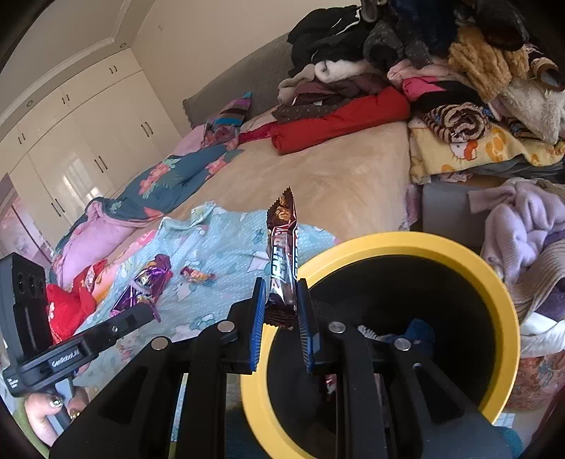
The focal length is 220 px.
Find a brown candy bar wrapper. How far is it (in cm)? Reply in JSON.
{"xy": [281, 215], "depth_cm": 14.4}
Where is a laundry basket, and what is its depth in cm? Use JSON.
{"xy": [381, 281], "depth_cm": 25.8}
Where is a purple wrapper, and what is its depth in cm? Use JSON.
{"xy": [146, 287], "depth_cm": 16.6}
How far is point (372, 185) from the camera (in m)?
0.439
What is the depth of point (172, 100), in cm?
224.2
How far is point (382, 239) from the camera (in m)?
0.238
